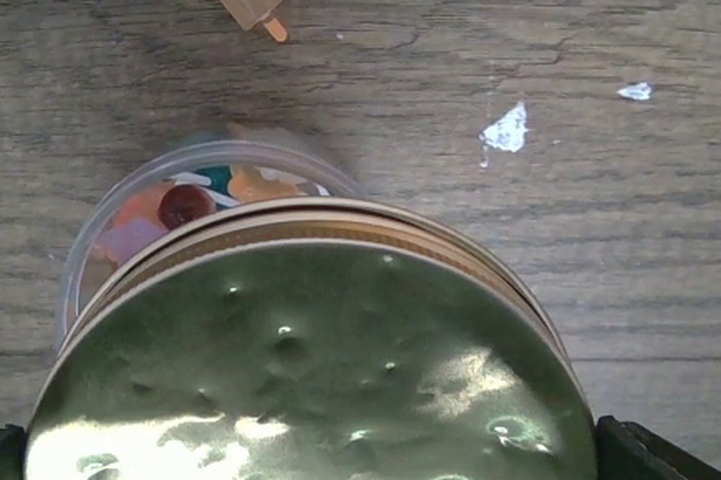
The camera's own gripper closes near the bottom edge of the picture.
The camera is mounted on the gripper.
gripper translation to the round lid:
Right: 0.2 centimeters, up: 1.2 centimeters and back: 0.5 centimeters
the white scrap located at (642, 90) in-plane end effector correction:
Right: 10.4 centimeters and up: 2.6 centimeters
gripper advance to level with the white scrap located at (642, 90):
13.0 centimeters
